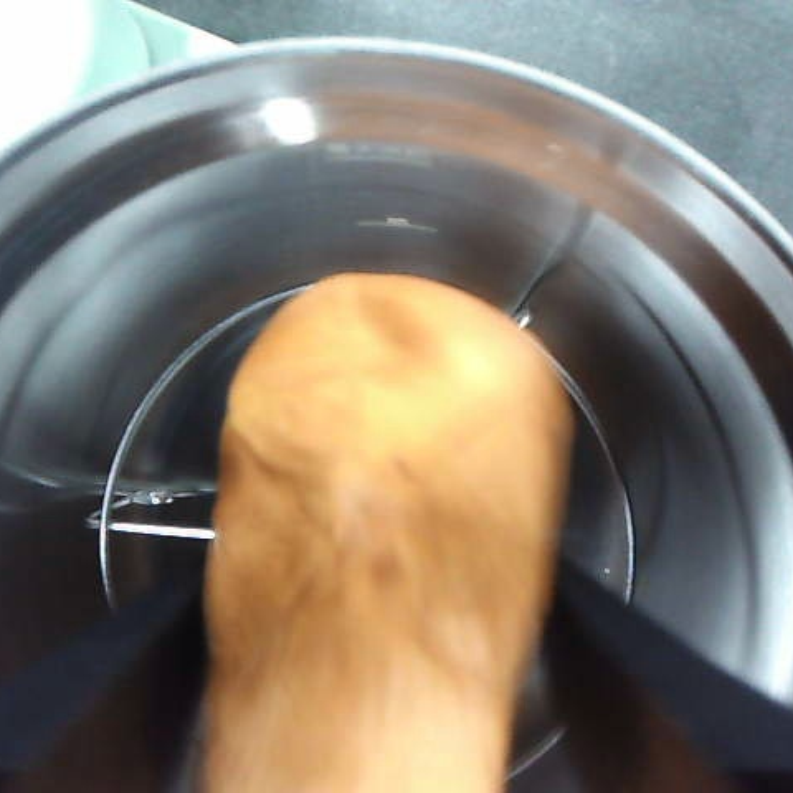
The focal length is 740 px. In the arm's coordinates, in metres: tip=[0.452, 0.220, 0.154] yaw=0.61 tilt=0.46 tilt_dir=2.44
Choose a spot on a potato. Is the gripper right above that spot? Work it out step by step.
Potato: pixel (384, 529)
Where the gripper would land: (377, 572)
Error right in the image ≈ 0.005 m
Error up in the image ≈ 0.011 m
Image right, in the arm's axes = (cos(yaw), sin(yaw)) = (cos(0.61), sin(0.61)) = (0.820, 0.573)
Image up, in the arm's axes = (-sin(yaw), cos(yaw)) = (-0.573, 0.820)
Move = error right × image right + error up × image up = 0.005 × (0.820, 0.573) + 0.011 × (-0.573, 0.820) = (-0.002, 0.012) m
Target = tip + move = (0.452, 0.220) + (-0.002, 0.012) = (0.450, 0.232) m
Length of the move = √((-0.002)² + 0.012²) = 0.012 m
Lined up (within 0.02 m)? 0.012 < 0.02, so yes
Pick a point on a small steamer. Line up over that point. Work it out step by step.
Small steamer: pixel (755, 415)
Where the gripper would land: (377, 572)
Error right in the image ≈ 0.056 m
Error up in the image ≈ 0.026 m
Image right, in the arm's axes = (cos(yaw), sin(yaw)) = (cos(0.61), sin(0.61)) = (0.820, 0.573)
Image up, in the arm's axes = (-sin(yaw), cos(yaw)) = (-0.573, 0.820)
Move = error right × image right + error up × image up = 0.056 × (0.820, 0.573) + 0.026 × (-0.573, 0.820) = (0.031, 0.053) m
Target = tip + move = (0.452, 0.220) + (0.031, 0.053) = (0.483, 0.273) m
Length of the move = √(0.031² + 0.053²) = 0.061 m
Lined up to begin with (within 0.02 m)? 0.061 ≥ 0.02, so no
